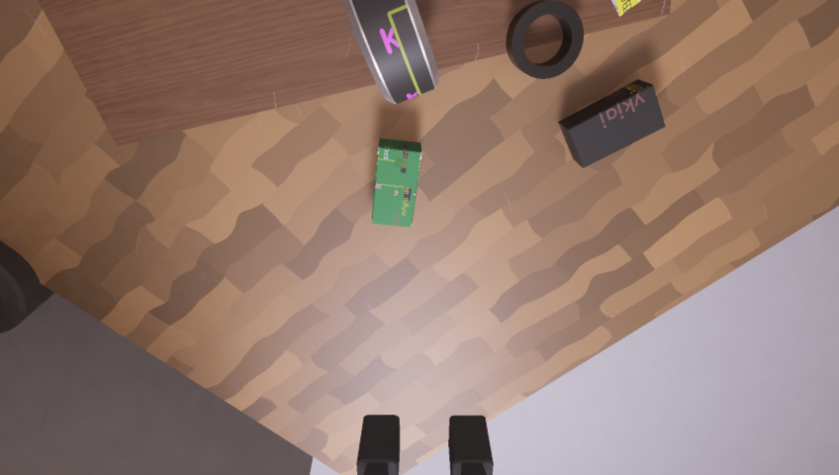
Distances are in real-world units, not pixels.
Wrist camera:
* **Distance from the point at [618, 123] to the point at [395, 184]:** 16.6 cm
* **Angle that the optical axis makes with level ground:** 62 deg
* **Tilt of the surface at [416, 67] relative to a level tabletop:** 32 deg
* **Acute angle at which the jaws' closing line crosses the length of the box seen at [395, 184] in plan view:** 83 deg
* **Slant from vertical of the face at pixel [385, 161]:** 90 deg
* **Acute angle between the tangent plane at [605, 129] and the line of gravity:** 90 deg
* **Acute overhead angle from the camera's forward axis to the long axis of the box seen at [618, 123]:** 65 deg
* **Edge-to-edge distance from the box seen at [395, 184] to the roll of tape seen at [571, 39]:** 8.6 cm
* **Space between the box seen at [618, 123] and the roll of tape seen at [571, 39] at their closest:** 3.7 cm
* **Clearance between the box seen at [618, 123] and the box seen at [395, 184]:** 10.5 cm
